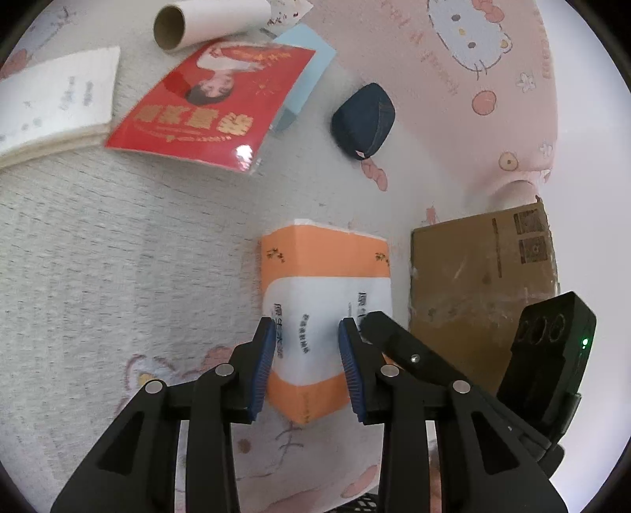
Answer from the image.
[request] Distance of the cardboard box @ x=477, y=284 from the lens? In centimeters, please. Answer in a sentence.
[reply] The camera is 22.0 cm from the cardboard box @ x=477, y=284.
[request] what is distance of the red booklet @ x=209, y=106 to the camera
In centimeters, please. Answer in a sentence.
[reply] That's 9.6 cm.
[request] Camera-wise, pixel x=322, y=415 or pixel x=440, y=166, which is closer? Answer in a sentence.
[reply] Pixel x=322, y=415 sits closer.
